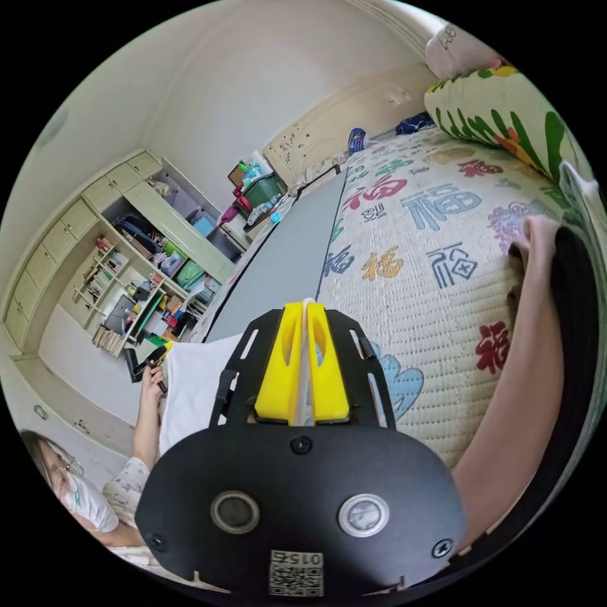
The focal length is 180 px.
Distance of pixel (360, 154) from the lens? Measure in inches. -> 52.4in
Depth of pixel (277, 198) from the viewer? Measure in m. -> 2.197m
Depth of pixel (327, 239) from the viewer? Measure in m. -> 0.524m
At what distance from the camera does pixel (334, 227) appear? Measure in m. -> 0.562m
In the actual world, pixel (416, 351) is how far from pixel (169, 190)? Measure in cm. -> 441.7cm
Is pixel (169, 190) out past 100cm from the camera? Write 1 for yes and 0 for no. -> 1
